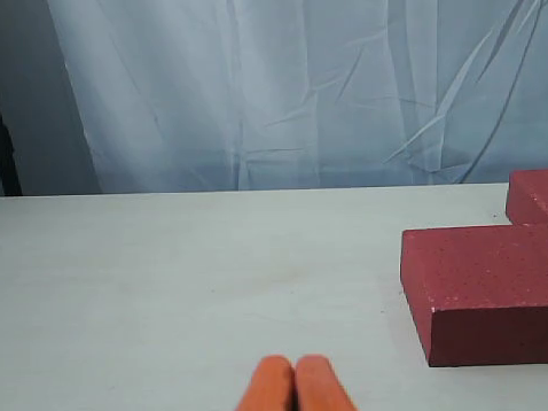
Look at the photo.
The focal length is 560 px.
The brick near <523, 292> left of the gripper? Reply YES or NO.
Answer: NO
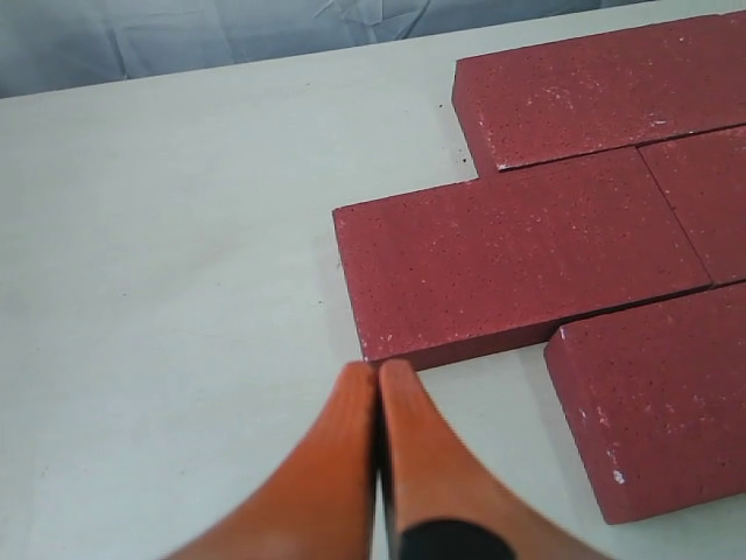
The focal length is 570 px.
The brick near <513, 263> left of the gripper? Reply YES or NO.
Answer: NO
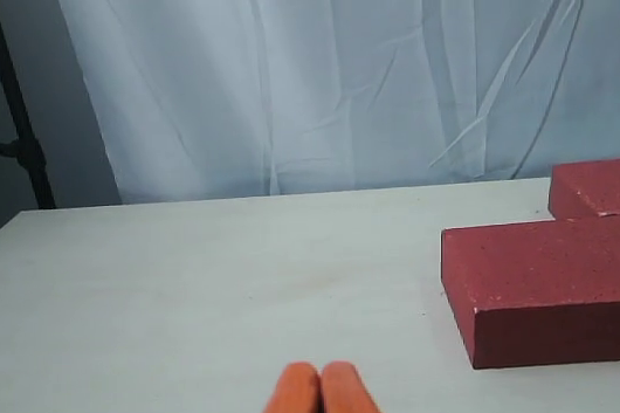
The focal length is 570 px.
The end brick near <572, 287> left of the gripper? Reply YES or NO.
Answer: NO
